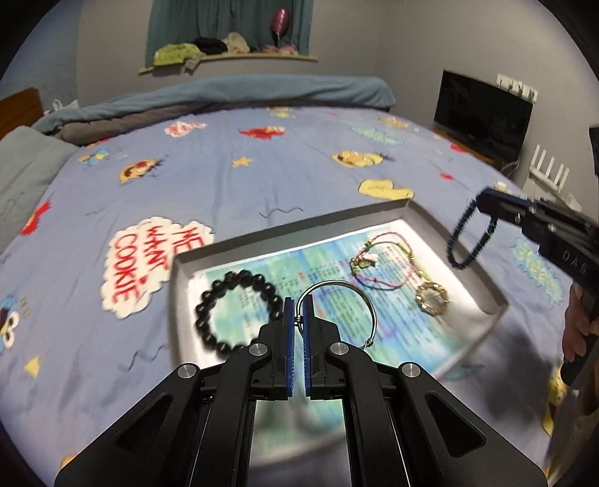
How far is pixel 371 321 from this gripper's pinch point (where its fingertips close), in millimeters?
97

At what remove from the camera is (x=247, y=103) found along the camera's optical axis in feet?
2.719

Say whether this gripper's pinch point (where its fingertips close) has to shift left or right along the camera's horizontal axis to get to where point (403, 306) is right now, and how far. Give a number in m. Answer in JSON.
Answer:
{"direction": "right", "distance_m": 0.102}

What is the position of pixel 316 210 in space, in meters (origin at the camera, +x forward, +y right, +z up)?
(0.309, 0.023, 0.050)

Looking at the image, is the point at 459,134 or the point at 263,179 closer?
the point at 263,179

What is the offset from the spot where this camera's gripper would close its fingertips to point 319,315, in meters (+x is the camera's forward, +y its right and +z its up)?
(0.069, 0.018, -0.026)

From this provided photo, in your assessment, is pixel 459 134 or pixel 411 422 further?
pixel 459 134

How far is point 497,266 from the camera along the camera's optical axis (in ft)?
0.795

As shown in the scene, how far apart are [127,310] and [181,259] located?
0.081 m

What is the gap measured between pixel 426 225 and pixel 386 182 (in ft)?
0.496

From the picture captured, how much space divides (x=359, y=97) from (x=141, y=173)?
101.7 centimetres

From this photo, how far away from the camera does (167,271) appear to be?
216 millimetres

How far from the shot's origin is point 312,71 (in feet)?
5.714

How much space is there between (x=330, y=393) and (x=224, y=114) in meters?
0.938

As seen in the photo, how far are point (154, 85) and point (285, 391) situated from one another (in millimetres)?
2246

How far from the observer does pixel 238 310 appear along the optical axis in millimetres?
197

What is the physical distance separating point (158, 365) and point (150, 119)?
0.923 meters

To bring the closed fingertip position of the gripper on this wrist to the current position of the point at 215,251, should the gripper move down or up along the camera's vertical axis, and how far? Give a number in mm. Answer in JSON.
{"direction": "up", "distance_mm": 31}

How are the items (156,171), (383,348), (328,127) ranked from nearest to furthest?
(383,348), (156,171), (328,127)

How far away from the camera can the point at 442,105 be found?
1.184m

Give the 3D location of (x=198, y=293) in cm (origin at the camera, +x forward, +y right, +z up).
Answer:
(20.3, -9.7, -4.4)

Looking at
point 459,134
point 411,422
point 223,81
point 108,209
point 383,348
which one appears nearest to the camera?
point 411,422

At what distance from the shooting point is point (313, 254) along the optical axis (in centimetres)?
24.9

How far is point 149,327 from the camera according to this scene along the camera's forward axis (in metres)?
0.170

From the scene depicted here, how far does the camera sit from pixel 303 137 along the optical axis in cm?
55.1

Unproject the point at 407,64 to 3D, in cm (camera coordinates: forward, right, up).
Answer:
(137.6, 95.4, 161.2)

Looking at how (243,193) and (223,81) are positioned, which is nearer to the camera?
(243,193)
